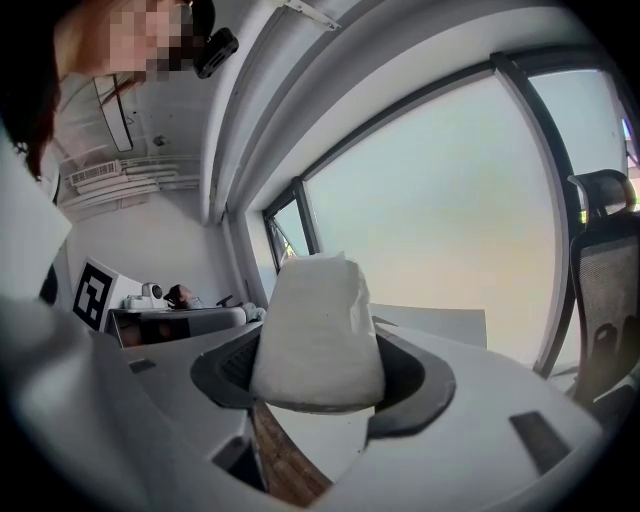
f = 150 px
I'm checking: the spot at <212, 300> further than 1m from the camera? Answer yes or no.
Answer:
Yes.
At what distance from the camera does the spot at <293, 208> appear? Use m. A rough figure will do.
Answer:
1.63m.
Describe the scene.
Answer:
A fisheye view from a gripper shows a white, soft-looking bundle between dark gripper parts, in a room with large frosted windows. A mesh-backed office chair is on the right, and a table with assorted items and a black-and-white marker board is on the left. Part of a person with a blurred face is visible at the upper left.
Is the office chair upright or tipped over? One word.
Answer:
Upright
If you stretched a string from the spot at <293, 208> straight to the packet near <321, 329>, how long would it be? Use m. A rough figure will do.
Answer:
1.67m.
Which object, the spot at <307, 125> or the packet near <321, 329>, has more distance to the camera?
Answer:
The spot at <307, 125>.
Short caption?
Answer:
Gripper camera view in an office
